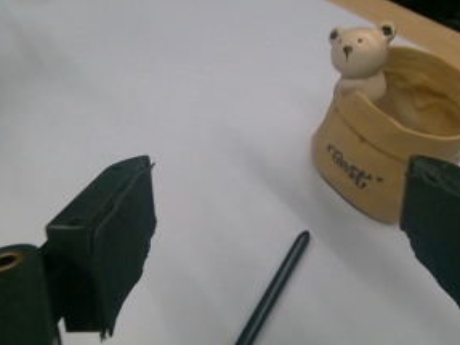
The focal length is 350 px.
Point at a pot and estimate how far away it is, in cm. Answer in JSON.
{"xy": [403, 148], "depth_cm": 16.6}
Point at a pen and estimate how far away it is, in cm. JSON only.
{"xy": [271, 289], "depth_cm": 18.4}
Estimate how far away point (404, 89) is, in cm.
21.8
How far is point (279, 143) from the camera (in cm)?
26.0
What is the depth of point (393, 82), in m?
0.22
